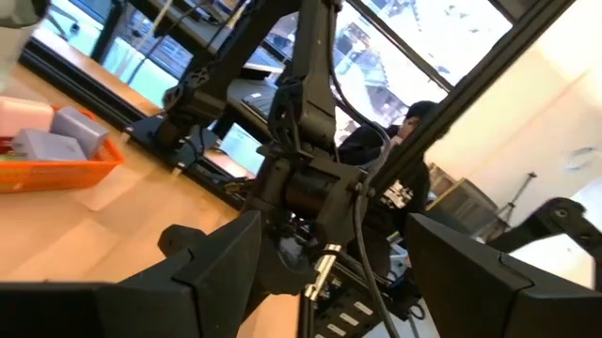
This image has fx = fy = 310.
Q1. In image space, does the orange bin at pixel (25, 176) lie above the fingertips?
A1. Yes.

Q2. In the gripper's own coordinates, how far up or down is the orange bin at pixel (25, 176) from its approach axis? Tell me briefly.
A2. It's 6.2 centimeters down in the gripper's frame.

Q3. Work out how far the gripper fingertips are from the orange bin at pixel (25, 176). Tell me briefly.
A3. Roughly 38.5 centimeters.

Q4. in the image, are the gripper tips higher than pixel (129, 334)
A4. Yes.

